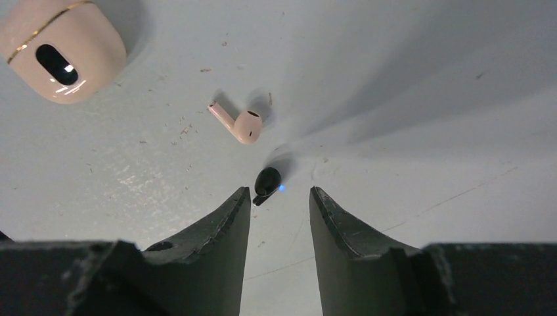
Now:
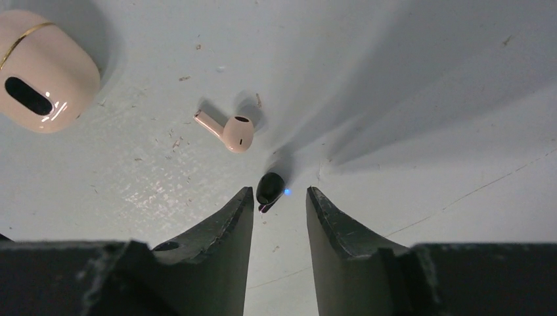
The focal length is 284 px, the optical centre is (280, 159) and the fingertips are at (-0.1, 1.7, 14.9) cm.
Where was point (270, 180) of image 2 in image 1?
[269, 174]
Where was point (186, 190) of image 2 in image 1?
[184, 177]
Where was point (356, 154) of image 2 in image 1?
[350, 157]
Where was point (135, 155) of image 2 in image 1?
[141, 137]
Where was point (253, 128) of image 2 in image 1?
[261, 123]
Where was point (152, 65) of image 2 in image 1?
[177, 54]
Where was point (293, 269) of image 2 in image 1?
[277, 265]
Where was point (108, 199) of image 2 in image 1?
[101, 180]
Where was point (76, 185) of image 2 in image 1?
[71, 162]
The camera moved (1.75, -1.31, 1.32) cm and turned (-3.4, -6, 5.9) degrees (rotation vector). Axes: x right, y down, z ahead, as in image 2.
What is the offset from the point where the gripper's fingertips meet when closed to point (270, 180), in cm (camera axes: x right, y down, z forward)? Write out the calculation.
Match in image 1: (269, 174)
Lens distortion: small
Corrected for the turn = (269, 174) rotated by (3.4, 6, -5.9) degrees = (299, 157)
Parallax in x = 299 - 270 = 29 px
Pixels from centre = 299 - 280 = 19 px
Depth = (focal length * move right - pixels from centre * move ahead) / parallax = (284 * 1.75 - 19 * 1.32) / 29 = (497 - 25.08) / 29 = 471.92 / 29 = 16.3 cm
Right of the camera = (x - centre x) * depth / focal length = (270 - 280) * 16.3 / 284 = -0.6 cm
Down from the camera = (y - centre y) * depth / focal length = (180 - 159) * 16.3 / 284 = 1.2 cm
From the fingertips = (right, down, depth) - fingertips = (-0.6, 1.2, 16.3) - (-0.1, 1.7, 14.9) = (-0.5, -0.5, 1.4) cm
Would the fingertips close on that exact spot? maybe
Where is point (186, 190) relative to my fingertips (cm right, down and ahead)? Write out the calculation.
Match in image 1: (184, 177)
Lens distortion: small
Corrected for the turn = (184, 177) rotated by (3.4, 6, -5.9) degrees = (218, 168)
Parallax in x = 218 - 186 = 32 px
Pixels from centre = 218 - 280 = -62 px
Depth = (focal length * move right - pixels from centre * move ahead) / parallax = (284 * 1.75 - (-62) * 1.32) / 32 = (497 - (-81.84)) / 32 = 578.84 / 32 = 18.1 cm
Right of the camera = (x - centre x) * depth / focal length = (186 - 280) * 18.1 / 284 = -6.0 cm
Down from the camera = (y - centre y) * depth / focal length = (190 - 159) * 18.1 / 284 = 2.0 cm
From the fingertips = (right, down, depth) - fingertips = (-6.0, 2.0, 18.1) - (-0.1, 1.7, 14.9) = (-5.9, 0.3, 3.2) cm
Would the fingertips close on that exact spot? no
